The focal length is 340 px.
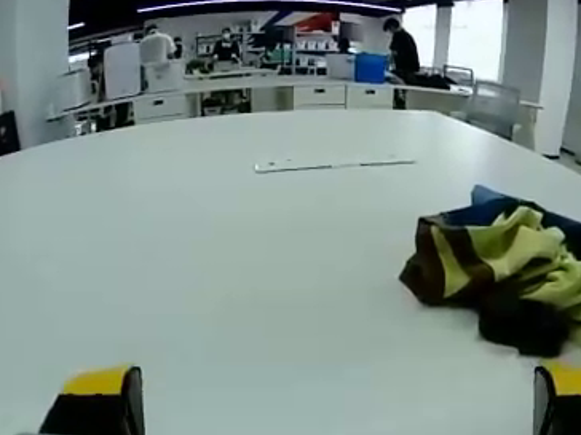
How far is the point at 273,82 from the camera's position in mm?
2494

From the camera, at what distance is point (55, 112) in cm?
203.1

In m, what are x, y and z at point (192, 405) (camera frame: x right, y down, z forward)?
(-0.067, 0.119, 0.187)

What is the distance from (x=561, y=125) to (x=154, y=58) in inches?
184.27

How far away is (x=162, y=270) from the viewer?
33.1 cm

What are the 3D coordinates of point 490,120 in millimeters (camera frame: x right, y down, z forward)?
(1696, -869, 2454)

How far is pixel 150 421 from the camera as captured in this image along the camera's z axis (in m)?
0.173

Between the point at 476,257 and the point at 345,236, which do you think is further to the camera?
the point at 345,236

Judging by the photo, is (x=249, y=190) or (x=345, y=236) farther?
(x=249, y=190)

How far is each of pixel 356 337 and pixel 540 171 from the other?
24.27 inches

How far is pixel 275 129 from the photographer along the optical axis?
0.855 meters

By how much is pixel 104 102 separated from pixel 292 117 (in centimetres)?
182.9

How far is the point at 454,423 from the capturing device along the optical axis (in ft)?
0.526

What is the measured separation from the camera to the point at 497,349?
20.8cm

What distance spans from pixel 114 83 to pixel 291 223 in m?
2.264

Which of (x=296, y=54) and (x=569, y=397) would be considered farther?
(x=296, y=54)

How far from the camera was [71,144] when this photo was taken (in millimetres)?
925

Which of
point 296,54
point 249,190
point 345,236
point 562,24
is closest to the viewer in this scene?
point 345,236

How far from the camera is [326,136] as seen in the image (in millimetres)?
776

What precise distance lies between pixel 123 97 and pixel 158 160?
1.836 meters

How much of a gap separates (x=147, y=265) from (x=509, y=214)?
368mm

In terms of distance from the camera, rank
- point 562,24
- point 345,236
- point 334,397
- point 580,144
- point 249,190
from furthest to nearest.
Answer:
point 580,144, point 562,24, point 249,190, point 345,236, point 334,397

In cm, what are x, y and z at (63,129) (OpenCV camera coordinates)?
(-177.3, -68.0, 210.4)
